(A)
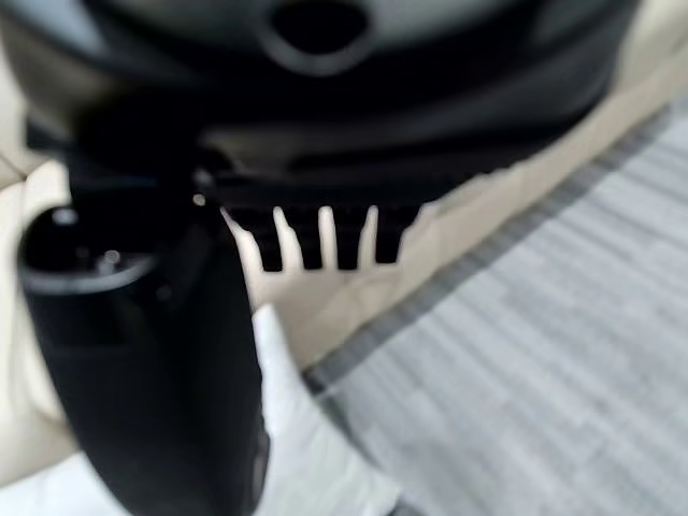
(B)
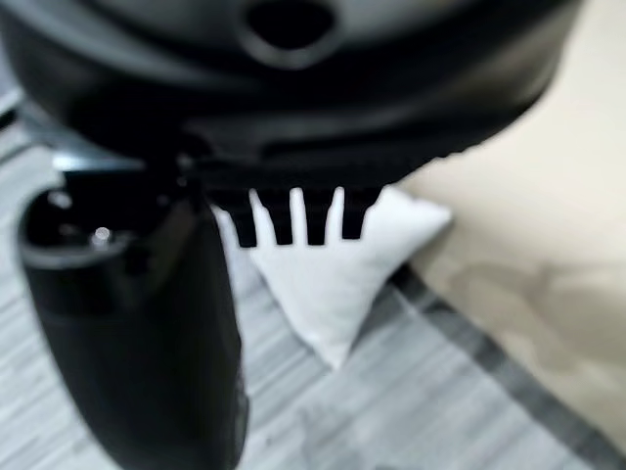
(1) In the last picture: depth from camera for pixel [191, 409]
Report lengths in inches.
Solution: ~3.0 inches
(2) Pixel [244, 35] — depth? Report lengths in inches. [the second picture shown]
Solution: ~1.7 inches
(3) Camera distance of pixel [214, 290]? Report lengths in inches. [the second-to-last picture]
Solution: ~2.8 inches
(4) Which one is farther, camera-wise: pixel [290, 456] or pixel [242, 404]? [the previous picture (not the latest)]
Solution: pixel [290, 456]
